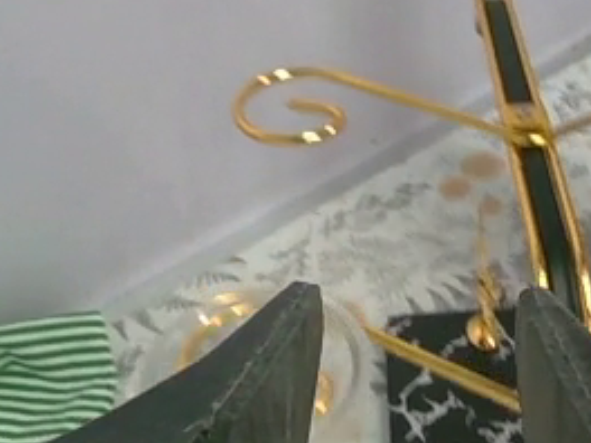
nearer of the spot at pixel x=397, y=30 and the spot at pixel x=48, y=222: The spot at pixel x=48, y=222
the spot at pixel x=54, y=1 range from camera: 56.2 cm
the spot at pixel x=153, y=267 depth from viewpoint: 72.6 cm
depth reading for the spot at pixel x=312, y=90: 73.2 cm
